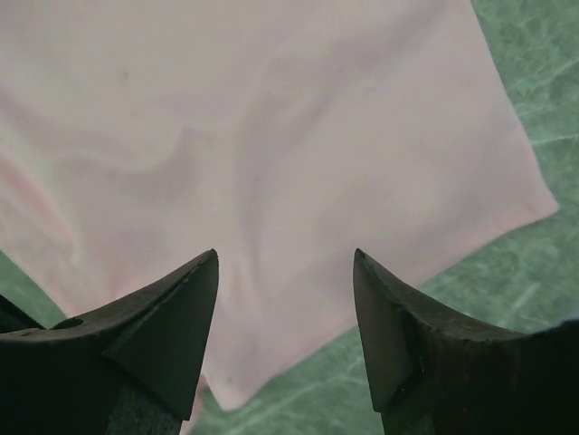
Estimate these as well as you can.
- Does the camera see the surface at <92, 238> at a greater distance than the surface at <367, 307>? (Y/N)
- Y
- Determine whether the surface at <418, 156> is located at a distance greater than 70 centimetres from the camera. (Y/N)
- N
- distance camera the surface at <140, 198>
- 27.1 centimetres
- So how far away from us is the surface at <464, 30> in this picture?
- 26.8 centimetres
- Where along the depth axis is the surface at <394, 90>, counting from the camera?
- 27.1 centimetres
